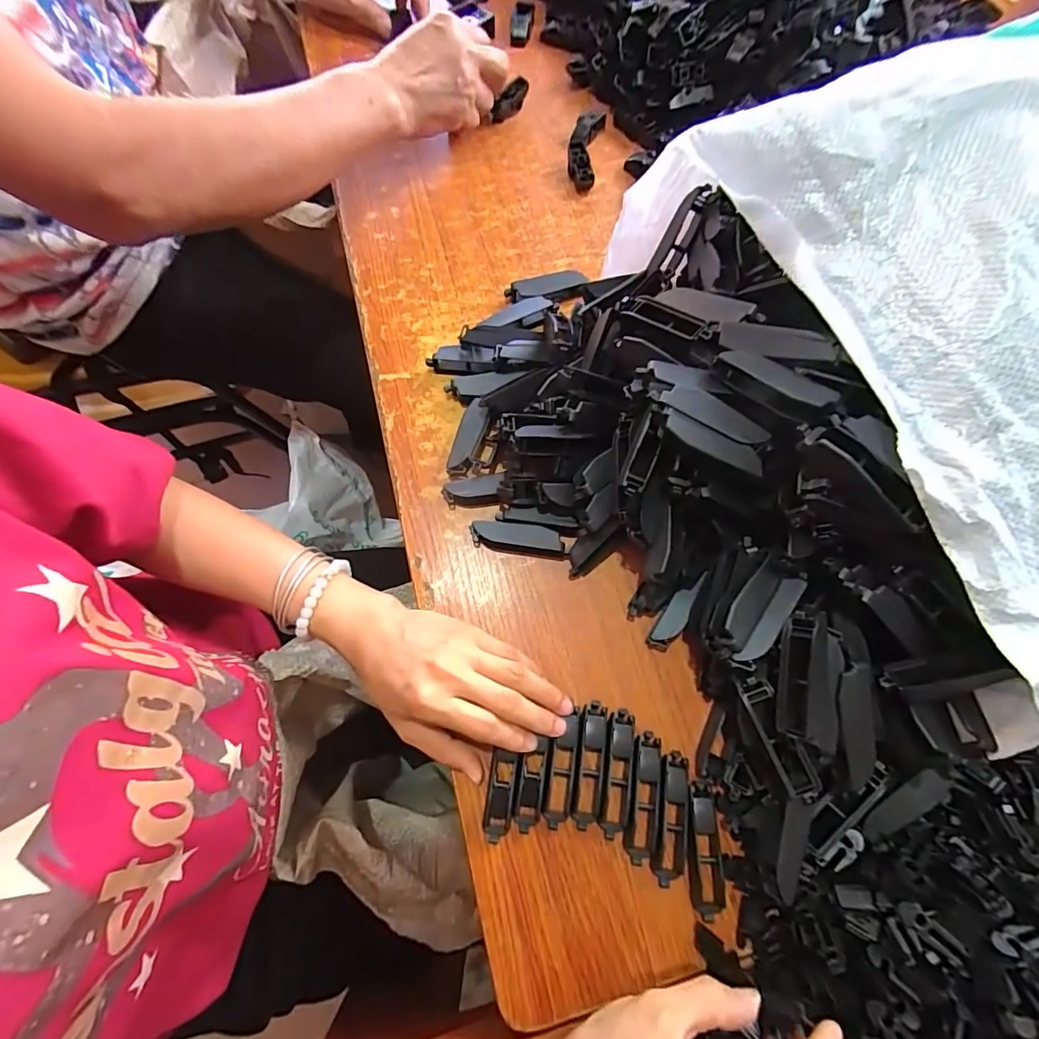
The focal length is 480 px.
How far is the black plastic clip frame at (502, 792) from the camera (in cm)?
30.6
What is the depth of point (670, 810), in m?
0.295
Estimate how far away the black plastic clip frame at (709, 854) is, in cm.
30.1
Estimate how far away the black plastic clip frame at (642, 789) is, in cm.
30.6
